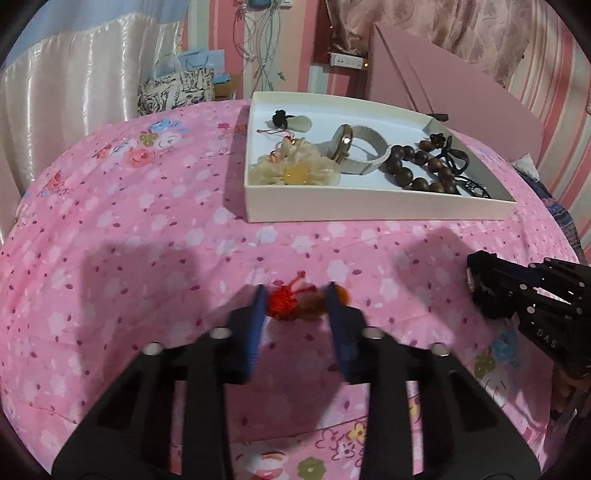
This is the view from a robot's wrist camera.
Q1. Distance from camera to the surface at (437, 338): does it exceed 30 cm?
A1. no

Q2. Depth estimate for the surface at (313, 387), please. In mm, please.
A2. 96 mm

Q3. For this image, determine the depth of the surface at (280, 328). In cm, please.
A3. 11.6 cm

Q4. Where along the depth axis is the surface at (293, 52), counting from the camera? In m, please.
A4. 0.726 m

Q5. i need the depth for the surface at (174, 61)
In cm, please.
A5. 60.9 cm

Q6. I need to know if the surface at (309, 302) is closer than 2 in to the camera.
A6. no

